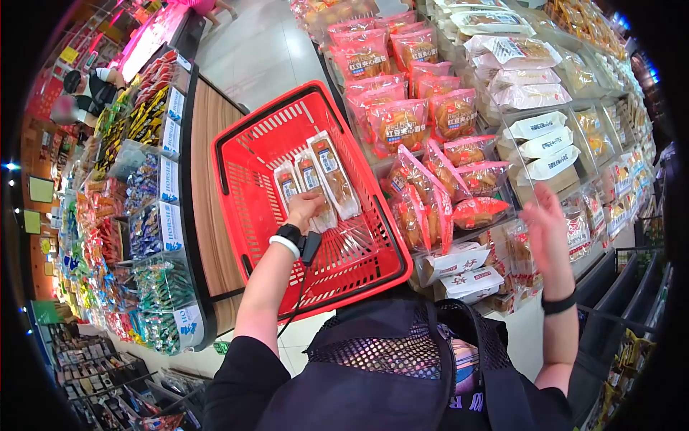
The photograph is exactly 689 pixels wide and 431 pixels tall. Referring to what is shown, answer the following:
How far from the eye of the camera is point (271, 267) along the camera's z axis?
0.371 meters

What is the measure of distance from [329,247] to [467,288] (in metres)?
0.402

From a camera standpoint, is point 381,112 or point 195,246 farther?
point 195,246

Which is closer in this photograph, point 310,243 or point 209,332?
point 310,243

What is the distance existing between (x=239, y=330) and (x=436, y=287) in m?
0.413

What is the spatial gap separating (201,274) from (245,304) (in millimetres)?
560

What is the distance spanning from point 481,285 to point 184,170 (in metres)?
1.054

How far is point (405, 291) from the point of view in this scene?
1.292 ft

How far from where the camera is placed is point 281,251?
1.320 ft

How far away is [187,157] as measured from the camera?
0.766 metres

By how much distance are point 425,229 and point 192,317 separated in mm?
793

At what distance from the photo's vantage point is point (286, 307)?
0.445 m

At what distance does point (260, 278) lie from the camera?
1.139 feet

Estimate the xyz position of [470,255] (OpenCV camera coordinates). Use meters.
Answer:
(0.234, 0.083, 0.354)

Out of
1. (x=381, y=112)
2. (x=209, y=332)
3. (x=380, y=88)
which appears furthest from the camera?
(x=209, y=332)

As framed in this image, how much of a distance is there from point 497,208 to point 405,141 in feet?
0.782

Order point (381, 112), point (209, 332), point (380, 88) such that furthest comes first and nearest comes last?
point (209, 332), point (380, 88), point (381, 112)

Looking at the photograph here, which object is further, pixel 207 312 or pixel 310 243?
pixel 207 312

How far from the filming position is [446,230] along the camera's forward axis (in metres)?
0.384

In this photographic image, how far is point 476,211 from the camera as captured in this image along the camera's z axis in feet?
1.239

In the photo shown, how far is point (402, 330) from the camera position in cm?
21.7

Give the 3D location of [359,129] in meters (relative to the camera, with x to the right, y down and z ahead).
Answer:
(0.036, -0.195, 0.506)

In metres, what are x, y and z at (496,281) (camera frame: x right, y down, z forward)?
(0.279, 0.128, 0.319)
